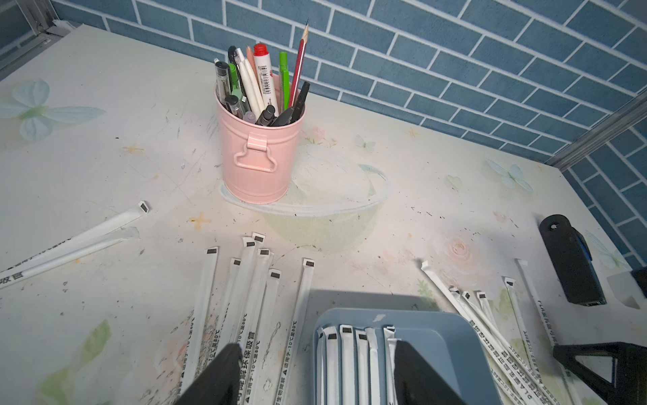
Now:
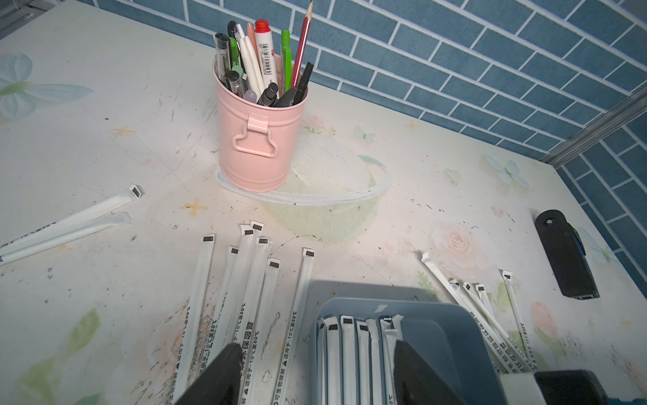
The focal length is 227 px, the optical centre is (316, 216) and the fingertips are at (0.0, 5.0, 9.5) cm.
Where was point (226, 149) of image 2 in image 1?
[228, 165]
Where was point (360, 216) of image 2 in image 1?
[360, 225]
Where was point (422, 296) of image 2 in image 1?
[422, 305]
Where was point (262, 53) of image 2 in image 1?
[261, 74]
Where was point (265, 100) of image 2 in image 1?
[263, 121]
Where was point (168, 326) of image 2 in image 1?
[174, 336]
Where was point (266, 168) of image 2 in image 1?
[266, 182]
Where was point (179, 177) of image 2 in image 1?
[184, 192]
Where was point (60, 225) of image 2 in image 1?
[74, 241]
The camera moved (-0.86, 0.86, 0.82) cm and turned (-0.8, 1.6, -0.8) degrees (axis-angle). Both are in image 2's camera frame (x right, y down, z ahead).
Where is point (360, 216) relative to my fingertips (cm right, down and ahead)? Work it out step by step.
Match in image 1: (360, 225)
Lens distortion: small
Without the rotation = (360, 225) rotated by (0.8, -1.6, 0.8) degrees = (353, 222)
Parallax in x = 353 - 360 = -7 px, too small to triangulate
Depth by eye ≈ 32.7 cm
Right of the camera = (x - centre x) * depth / focal length = (360 - 316) * 32.7 / 227 = 6.3 cm
Down from the camera = (y - centre y) * depth / focal length = (216 - 216) * 32.7 / 227 = 0.0 cm
Offset = (right, down, depth) - fingertips = (6.3, 0.0, 32.7) - (0.0, 5.0, 9.5) = (6.3, -5.0, 23.2) cm
Would the fingertips close on that exact spot? no
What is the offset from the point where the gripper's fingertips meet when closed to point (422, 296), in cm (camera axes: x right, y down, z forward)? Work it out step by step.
Match in image 1: (422, 305)
Lens distortion: small
Without the rotation = (422, 305) rotated by (0.8, -1.6, 0.8) degrees = (413, 302)
Parallax in x = 413 - 422 = -9 px, too small to triangulate
Depth by eye ≈ 29.1 cm
Right of the camera ≈ 13.7 cm
Down from the camera ≈ 9.6 cm
Offset = (right, down, depth) - fingertips = (13.7, 9.6, 29.1) - (0.0, 5.0, 9.5) = (13.7, 4.6, 19.6) cm
Would the fingertips close on that exact spot? no
